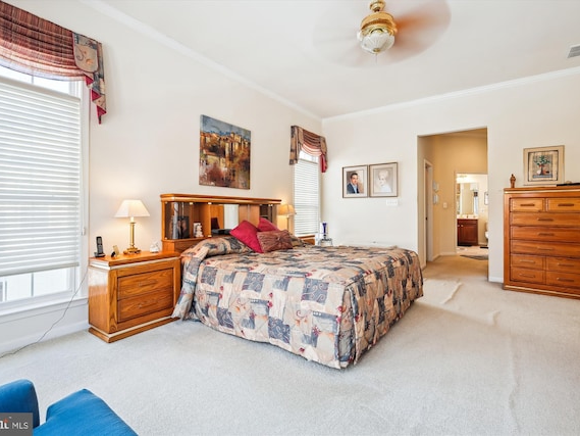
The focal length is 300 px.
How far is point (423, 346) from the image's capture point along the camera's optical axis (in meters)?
2.45

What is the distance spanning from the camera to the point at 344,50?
3595 mm

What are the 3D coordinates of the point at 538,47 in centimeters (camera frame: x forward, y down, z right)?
(356, -201, 294)

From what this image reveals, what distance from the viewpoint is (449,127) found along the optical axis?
4.97m

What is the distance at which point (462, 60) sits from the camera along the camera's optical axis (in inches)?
152

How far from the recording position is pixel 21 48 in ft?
7.66

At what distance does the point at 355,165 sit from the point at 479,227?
6.34 metres

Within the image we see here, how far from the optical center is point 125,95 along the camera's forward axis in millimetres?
3093

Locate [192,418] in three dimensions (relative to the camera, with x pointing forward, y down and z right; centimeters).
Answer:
(161, 107, -53)

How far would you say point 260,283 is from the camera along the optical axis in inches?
97.5

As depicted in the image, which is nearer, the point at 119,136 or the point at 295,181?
the point at 119,136

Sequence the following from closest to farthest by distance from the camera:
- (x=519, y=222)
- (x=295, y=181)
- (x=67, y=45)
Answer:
1. (x=67, y=45)
2. (x=519, y=222)
3. (x=295, y=181)

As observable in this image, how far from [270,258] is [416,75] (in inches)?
131

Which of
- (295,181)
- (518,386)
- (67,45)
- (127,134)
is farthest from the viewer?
(295,181)

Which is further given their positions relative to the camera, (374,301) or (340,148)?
(340,148)

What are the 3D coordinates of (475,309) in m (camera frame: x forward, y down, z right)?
(3.36, 1.02, 2.07)

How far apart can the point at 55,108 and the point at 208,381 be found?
8.61 ft

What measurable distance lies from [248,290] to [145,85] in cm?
250

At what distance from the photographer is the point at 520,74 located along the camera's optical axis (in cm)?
422

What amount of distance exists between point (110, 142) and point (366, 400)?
3.12 metres

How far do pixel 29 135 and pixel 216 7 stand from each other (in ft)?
6.63

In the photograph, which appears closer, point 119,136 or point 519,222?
point 119,136

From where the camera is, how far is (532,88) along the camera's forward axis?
14.3 ft
